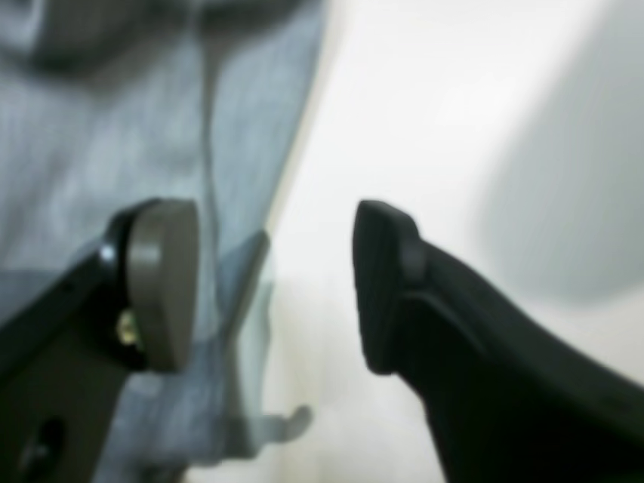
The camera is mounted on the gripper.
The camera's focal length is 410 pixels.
Depth estimate for point x=497, y=135, please. The camera is separated from point x=497, y=135 by 16.2cm.
What depth does the camera see point x=314, y=295 at? The distance from the camera to point x=314, y=295 is 16.3cm.
Find the depth of point x=110, y=194. The z-distance from the camera to point x=110, y=194 is 14.7cm.
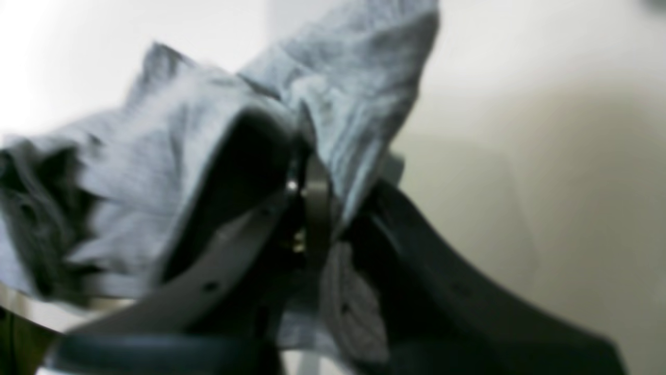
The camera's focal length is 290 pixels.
Depth estimate for point x=609, y=256, please. The camera is separated from point x=609, y=256 by 13.5cm.
What depth does the camera see point x=499, y=120 at? The distance from the camera to point x=499, y=120 is 15.0cm.
Find the depth of point x=458, y=278. The z-distance from the camera to point x=458, y=278 is 6.0cm.
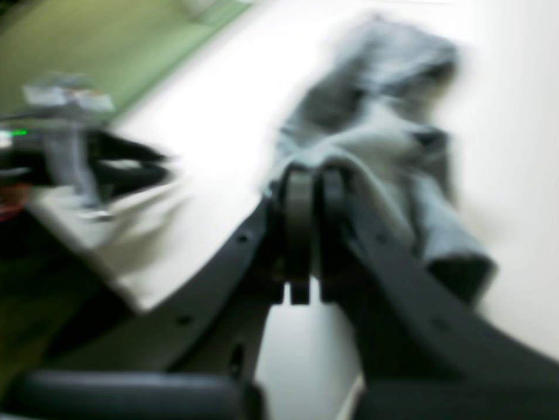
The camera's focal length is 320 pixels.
Depth estimate for point x=145, y=187, please. The camera is separated from point x=145, y=187 by 39.1cm.
What depth does the camera see point x=524, y=136 at? The distance from the camera to point x=524, y=136 is 29.8cm.
Find the depth of point x=508, y=228. The z-distance from the camera to point x=508, y=228 is 26.0cm.
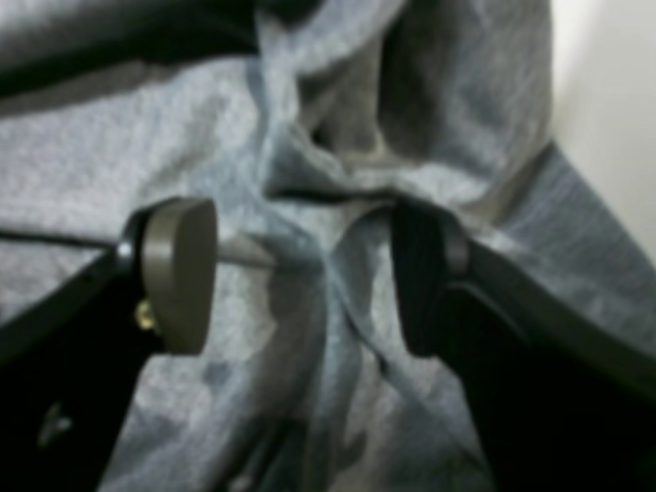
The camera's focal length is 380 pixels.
Depth estimate for point x=230, y=214, please. The camera is separated from point x=230, y=214 by 12.6cm.
What depth does the camera see point x=209, y=100 at? The distance from the camera to point x=209, y=100 is 12.6cm.
Find the depth of point x=484, y=223. The z-distance from the camera to point x=484, y=223 is 13.5cm.
